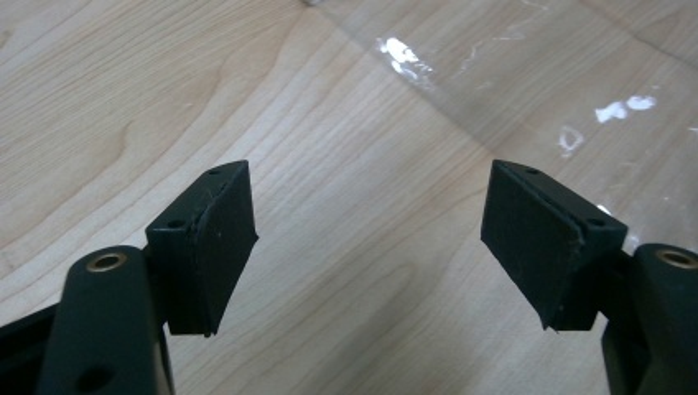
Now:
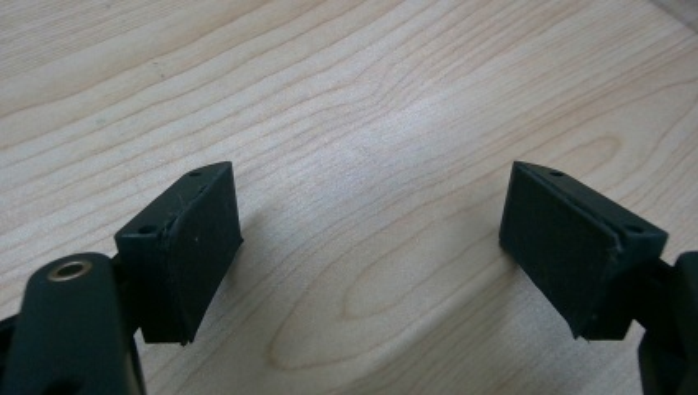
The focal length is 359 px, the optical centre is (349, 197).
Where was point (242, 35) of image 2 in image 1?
[85, 207]
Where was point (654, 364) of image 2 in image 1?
on the gripper
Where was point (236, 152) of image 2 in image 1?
hidden
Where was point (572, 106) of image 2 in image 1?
[379, 234]
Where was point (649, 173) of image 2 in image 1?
[440, 293]
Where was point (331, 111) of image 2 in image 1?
hidden
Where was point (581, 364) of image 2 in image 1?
out of view
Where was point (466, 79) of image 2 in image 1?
[287, 222]
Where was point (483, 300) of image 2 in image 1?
out of view
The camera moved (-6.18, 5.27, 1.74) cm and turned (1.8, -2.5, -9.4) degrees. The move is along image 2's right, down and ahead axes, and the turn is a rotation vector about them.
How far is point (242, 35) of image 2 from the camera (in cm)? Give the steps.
Match in image 1: (85, 207)
Lens distortion: small
Without the rotation = (85, 207) rotated by (-1.8, 2.5, 9.4) degrees = (109, 177)
Disparity in y = 177 − 35 = 142 px
Pixels from centre = 177 − 197 = -20 px
Depth = (focal length × move down − pixels from centre × move ahead) ÷ disparity = (359 × 5.27 − (-20) × 1.74) ÷ 142 = (1891.93 − (-34.8)) ÷ 142 = 1926.73 ÷ 142 = 13.6 cm
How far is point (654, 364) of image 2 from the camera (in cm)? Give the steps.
Match in image 1: it moves with the camera, so can't triangulate
Depth by eye ≈ 5.8 cm
